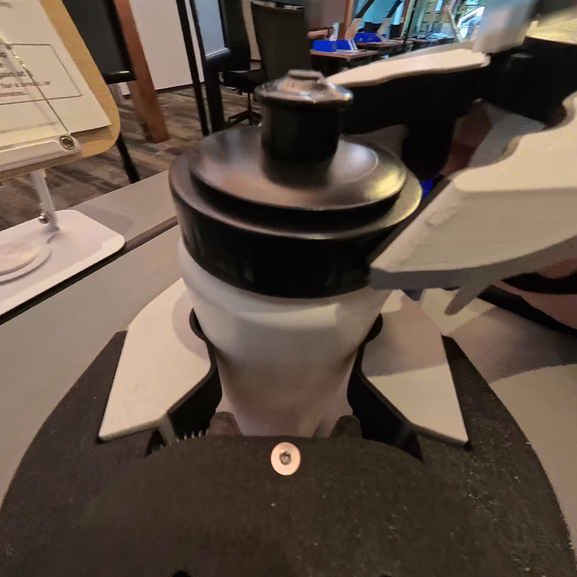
| the spot at pixel <320, 70>–the spot at pixel <12, 189> distance (m) | 3.9 |
| the spot at pixel <527, 481>–the spot at pixel <154, 44> distance (m) | 5.6 |
| the spot at pixel <320, 70> depth from viewpoint (m) | 3.6 |
| the spot at pixel <12, 189> rearward offset from the spot at pixel <435, 126> (m) | 1.7 |
| nearer of the spot at pixel <128, 82> and the spot at pixel <71, 346> | spot at pixel <71, 346> |
